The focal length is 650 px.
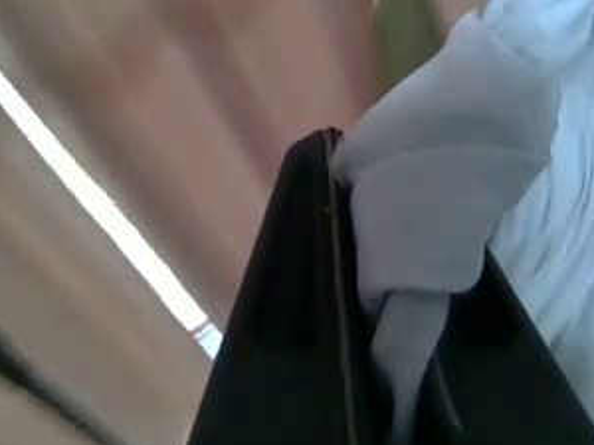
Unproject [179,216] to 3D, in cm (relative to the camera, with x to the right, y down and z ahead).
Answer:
(-15.1, -0.9, 84.0)

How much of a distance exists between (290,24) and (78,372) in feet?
1.89

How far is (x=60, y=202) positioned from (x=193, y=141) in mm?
169

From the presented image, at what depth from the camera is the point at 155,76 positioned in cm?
71.1

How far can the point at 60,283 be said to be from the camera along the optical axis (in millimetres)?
825

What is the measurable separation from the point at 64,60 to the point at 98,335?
1.351ft

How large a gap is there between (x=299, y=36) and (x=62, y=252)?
39.0 cm

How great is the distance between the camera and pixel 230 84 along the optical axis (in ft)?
2.50

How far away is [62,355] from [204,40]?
0.49m

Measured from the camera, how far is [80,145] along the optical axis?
2.367 feet

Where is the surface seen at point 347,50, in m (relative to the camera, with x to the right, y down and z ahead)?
(0.065, -0.219, 0.803)

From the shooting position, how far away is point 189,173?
2.645 ft

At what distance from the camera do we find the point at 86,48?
0.66 metres

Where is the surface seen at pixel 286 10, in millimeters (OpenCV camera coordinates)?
(-12, -248, 738)

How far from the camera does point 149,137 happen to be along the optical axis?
0.75m

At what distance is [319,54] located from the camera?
2.606 ft

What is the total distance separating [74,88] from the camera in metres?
0.68

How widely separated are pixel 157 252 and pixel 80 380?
0.802 ft
